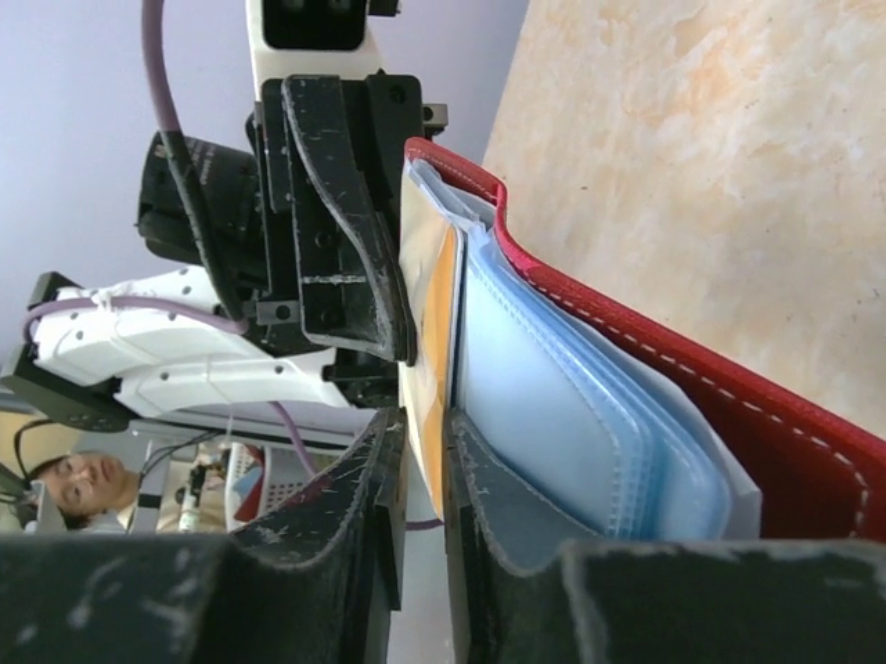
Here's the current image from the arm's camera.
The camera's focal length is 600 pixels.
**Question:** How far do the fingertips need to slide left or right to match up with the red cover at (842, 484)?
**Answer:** right: 2.2 inches

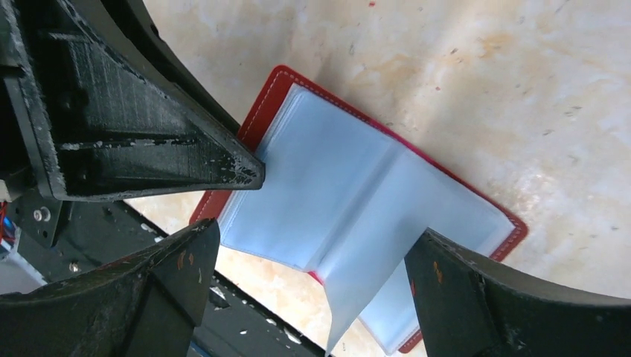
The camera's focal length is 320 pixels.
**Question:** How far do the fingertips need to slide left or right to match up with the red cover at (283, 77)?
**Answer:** left: 0.4 inches

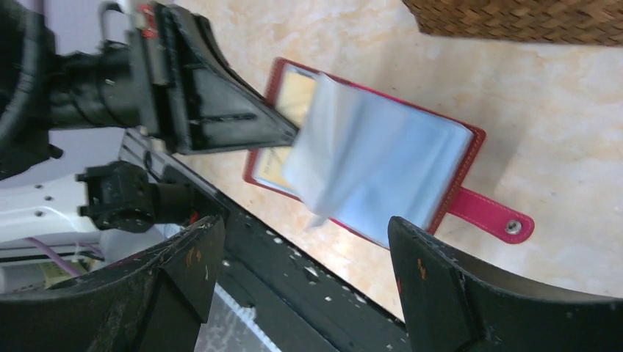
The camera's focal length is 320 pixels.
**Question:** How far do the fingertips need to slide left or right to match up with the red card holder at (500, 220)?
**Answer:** right: 4.9 inches

